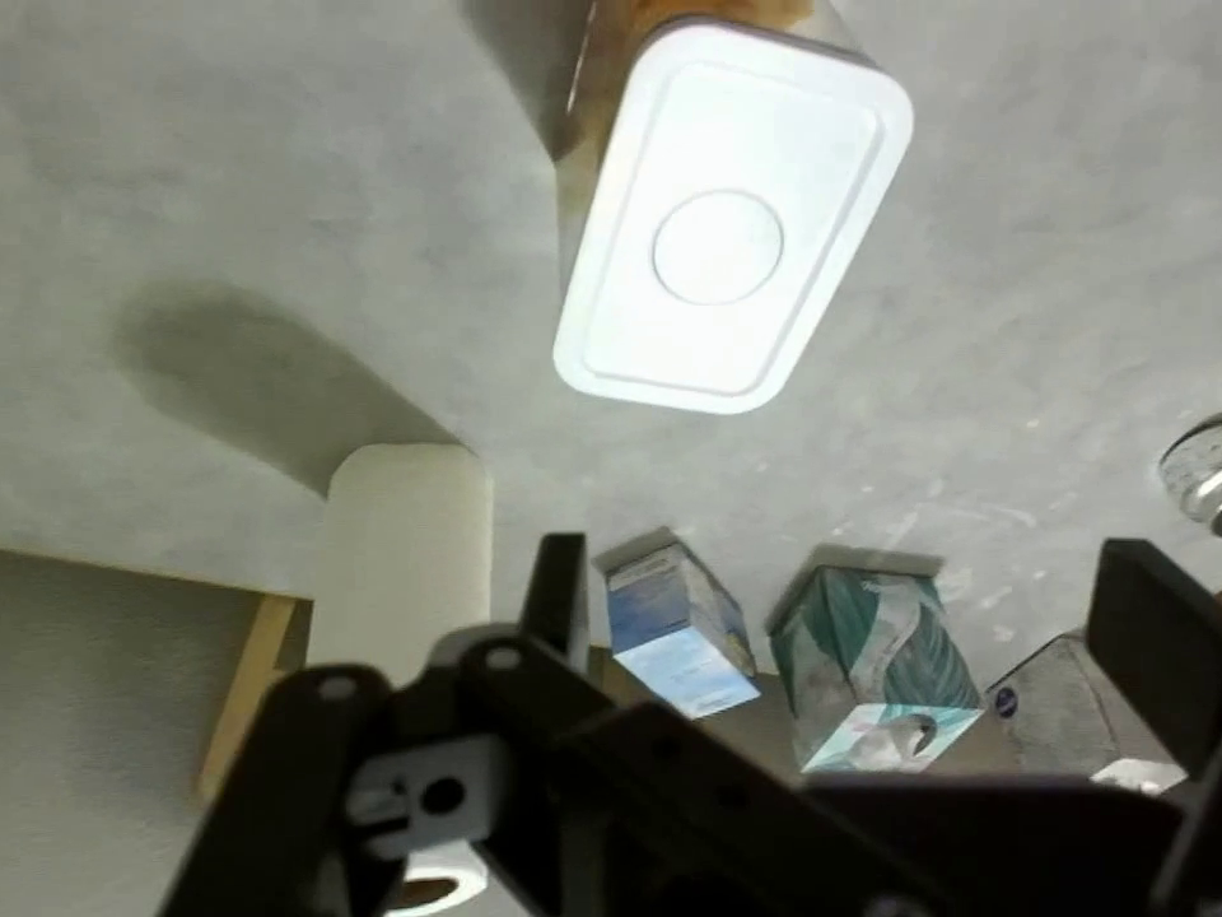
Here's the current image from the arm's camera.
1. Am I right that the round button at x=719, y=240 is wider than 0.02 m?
yep
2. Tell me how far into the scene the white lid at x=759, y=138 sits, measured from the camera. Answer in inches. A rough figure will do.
I'd say 13 in.
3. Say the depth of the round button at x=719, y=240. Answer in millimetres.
Its depth is about 360 mm.
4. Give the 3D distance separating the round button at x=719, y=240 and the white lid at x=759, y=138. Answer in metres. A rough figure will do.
roughly 0.04 m
